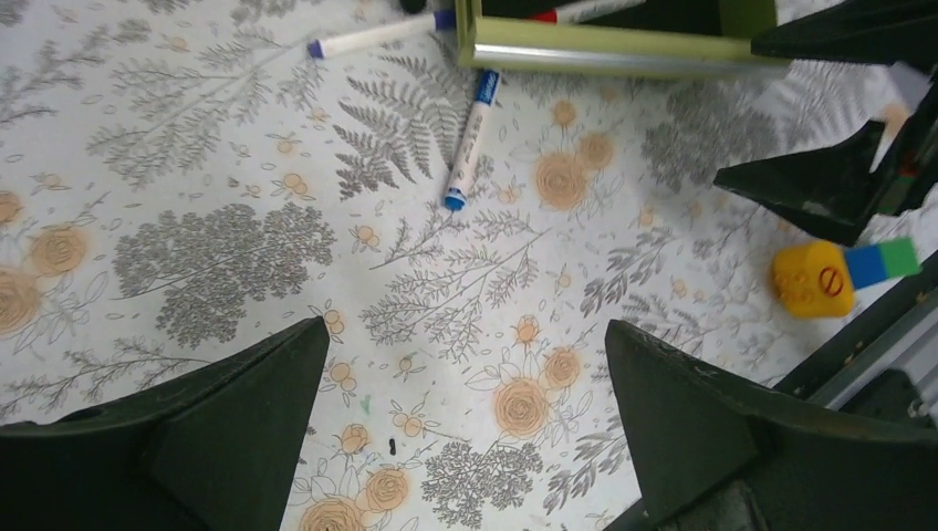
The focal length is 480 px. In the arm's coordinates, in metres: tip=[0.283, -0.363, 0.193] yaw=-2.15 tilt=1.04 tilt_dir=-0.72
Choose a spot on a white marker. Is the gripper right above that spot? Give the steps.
White marker: at (467, 155)
Going straight down, the gripper lands at: (401, 336)
Error right in the picture ≈ 0.041 m
Error up in the picture ≈ 0.127 m
Picture right, in the arm's axes = (cos(yaw), sin(yaw)) = (cos(-2.15), sin(-2.15)) = (-0.547, -0.837)
Picture up, in the arm's axes = (-sin(yaw), cos(yaw)) = (0.837, -0.547)
Move = error right · picture right + error up · picture up = 0.041 · (-0.547, -0.837) + 0.127 · (0.837, -0.547) = (0.084, -0.104) m
Target = tip + move = (0.283, -0.363) + (0.084, -0.104) = (0.367, -0.467) m
Distance to move = √(0.084² + (-0.104)²) = 0.134 m
Lined up (within 0.02 m)? 0.134 ≥ 0.02, so no
